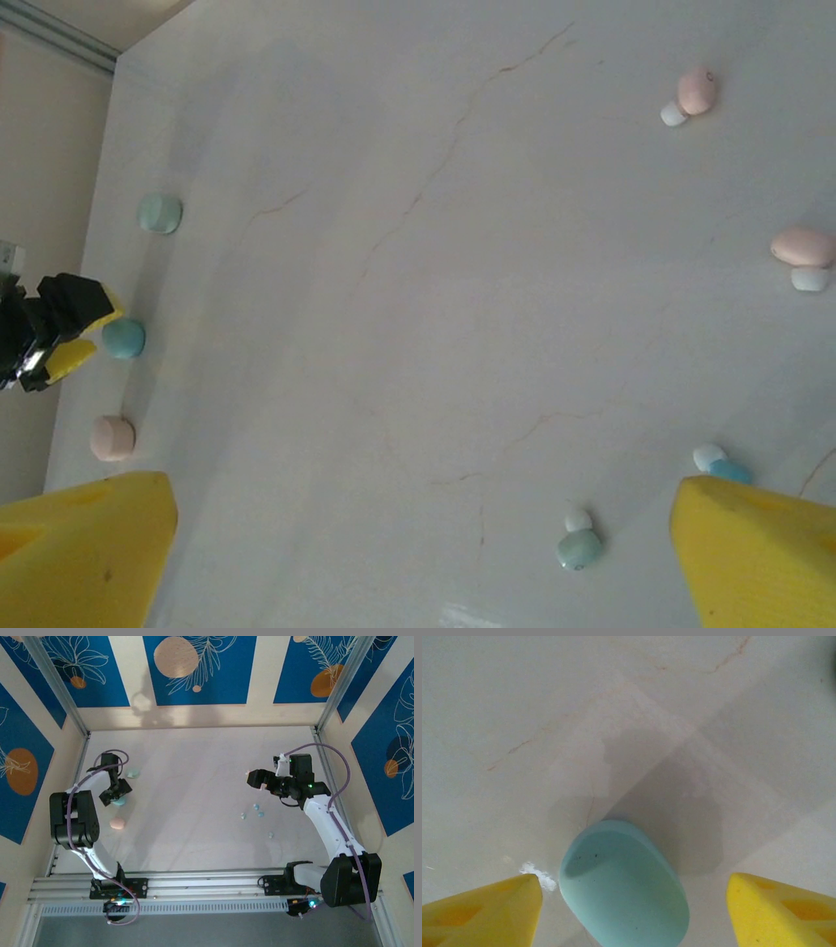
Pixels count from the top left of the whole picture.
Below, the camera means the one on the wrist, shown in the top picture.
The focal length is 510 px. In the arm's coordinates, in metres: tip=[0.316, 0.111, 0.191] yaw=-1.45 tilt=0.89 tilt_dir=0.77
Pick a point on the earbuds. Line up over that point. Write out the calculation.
Earbuds: pixel (577, 542)
Going straight down, the gripper lands at: (652, 451)
Error right in the picture ≈ -0.034 m
Error up in the picture ≈ -0.042 m
Picture right, in the arm's axes = (cos(yaw), sin(yaw)) = (cos(-1.45), sin(-1.45)) = (0.121, -0.993)
Picture up, in the arm's axes = (-sin(yaw), cos(yaw)) = (0.993, 0.121)
Move = error right × picture right + error up × picture up = -0.034 × (0.121, -0.993) + (-0.042) × (0.993, 0.121) = (-0.046, 0.029) m
Goal = tip + move = (0.316, 0.111) + (-0.046, 0.029) = (0.270, 0.140) m
Distance to move = √((-0.046)² + 0.029²) = 0.054 m
Lined up before moving (within 0.02 m)? 0.054 ≥ 0.02, so no
